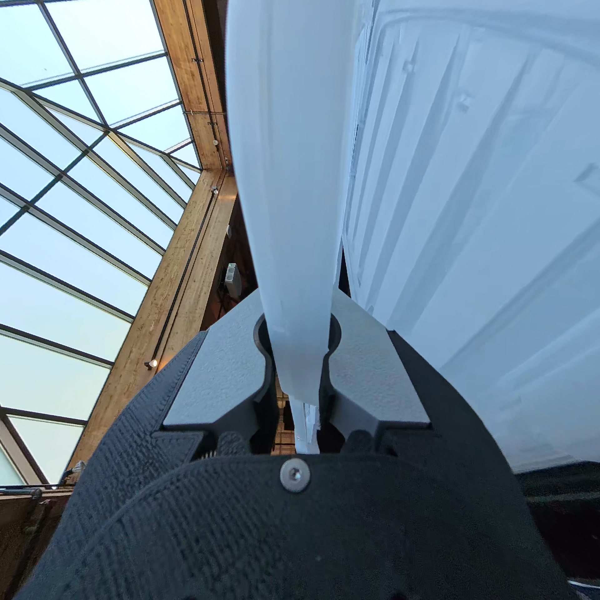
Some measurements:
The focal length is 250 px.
In camera coordinates, pixel (587,34) has a depth of 0.103 m.
Between pixel (501,331) and pixel (102,393), the greater distance from the camera belongs to pixel (102,393).
From the lens, pixel (561,7) is about 0.112 m away.
Seen from the camera, pixel (56,58) lies at a depth of 4.055 m.
Seen from the camera, pixel (404,192) lies at a depth of 0.270 m.
Pixel (519,95) has a depth from the camera of 0.133 m.
The vector from pixel (519,95) to pixel (501,331) has a length of 0.126 m.
